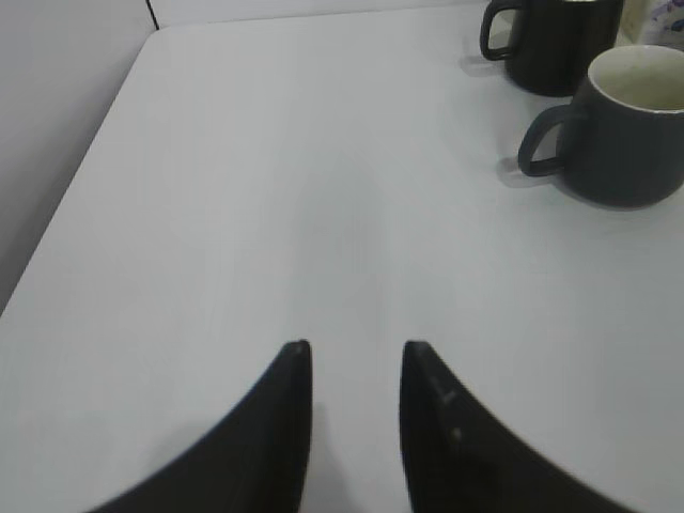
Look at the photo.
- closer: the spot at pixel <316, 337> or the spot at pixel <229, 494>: the spot at pixel <229, 494>
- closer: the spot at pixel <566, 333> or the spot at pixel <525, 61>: the spot at pixel <566, 333>
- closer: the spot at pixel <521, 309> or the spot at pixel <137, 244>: the spot at pixel <521, 309>
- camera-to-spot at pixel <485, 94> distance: 0.482 meters
